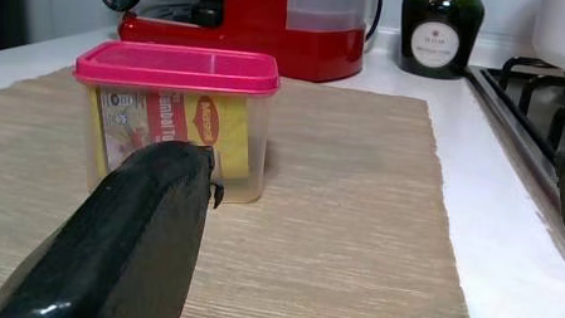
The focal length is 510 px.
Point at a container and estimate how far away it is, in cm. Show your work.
Pixel: (151, 93)
Edges: (85, 112), (267, 130)
Size in the image = sqrt((267 - 85)^2 + (130 - 112)^2) = 183 px
True size: about 8.0 cm
Distance from the camera = focal length * true size / size in the image = 510 * 8.0 / 183 = 22.3 cm
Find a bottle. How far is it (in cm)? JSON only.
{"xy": [442, 9], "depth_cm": 56.9}
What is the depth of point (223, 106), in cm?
23.1
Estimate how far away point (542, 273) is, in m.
0.222
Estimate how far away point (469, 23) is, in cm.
57.4
